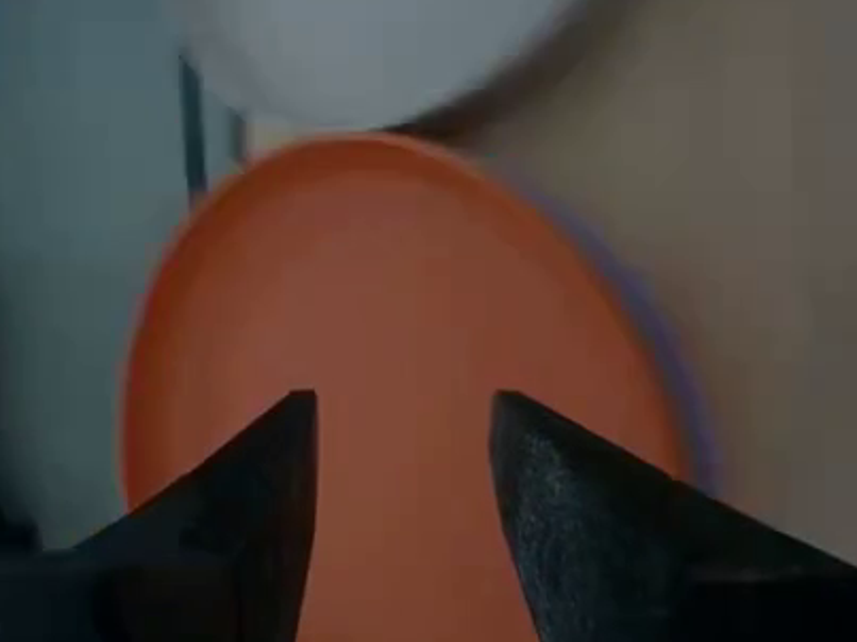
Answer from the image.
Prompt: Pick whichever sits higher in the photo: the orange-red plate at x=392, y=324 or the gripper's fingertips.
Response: the orange-red plate at x=392, y=324

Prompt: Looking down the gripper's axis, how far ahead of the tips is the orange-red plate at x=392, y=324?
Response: about 10.7cm

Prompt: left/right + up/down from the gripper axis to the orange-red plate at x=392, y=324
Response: right 0.1cm and down 2.4cm

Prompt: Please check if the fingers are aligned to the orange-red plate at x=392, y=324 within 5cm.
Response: yep

